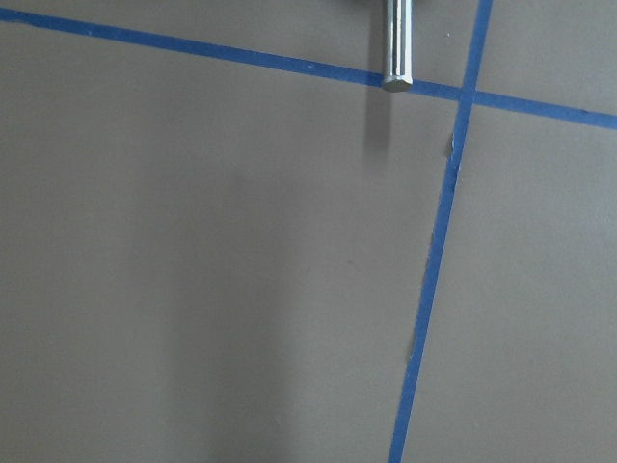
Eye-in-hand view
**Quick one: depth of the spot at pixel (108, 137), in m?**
Around 0.343 m.

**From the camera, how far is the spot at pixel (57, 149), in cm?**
About 34.5 cm from the camera.

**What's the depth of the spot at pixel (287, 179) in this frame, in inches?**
13.4 in.

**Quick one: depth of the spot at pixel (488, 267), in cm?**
That's 34.0 cm.

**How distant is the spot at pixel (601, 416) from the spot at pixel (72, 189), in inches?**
Straight line: 17.5 in.

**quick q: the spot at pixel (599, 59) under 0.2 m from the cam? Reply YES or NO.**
NO

